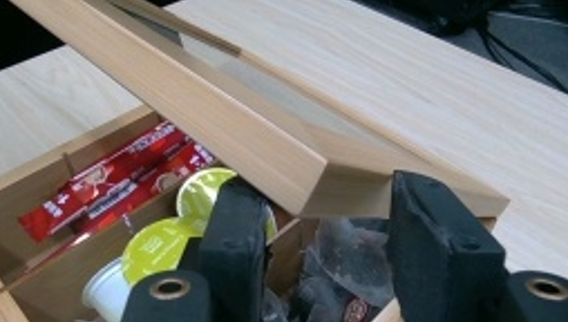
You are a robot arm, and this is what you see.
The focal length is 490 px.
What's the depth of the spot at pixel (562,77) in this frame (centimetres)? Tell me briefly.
The z-distance from the camera to the spot at pixel (562,77) is 169.0 cm.
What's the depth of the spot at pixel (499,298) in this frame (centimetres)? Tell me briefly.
The z-distance from the camera to the spot at pixel (499,298) is 6.9 cm.
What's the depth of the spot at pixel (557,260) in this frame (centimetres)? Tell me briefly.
The z-distance from the camera to the spot at pixel (557,260) is 34.6 cm.
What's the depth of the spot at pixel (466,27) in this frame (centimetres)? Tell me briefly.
The z-distance from the camera to the spot at pixel (466,27) is 187.8 cm.
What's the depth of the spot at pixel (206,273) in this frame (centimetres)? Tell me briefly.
The z-distance from the camera to the spot at pixel (206,273) is 7.2 cm.
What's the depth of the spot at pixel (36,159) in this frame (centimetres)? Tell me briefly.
The z-distance from the camera to the spot at pixel (36,159) is 30.1 cm.
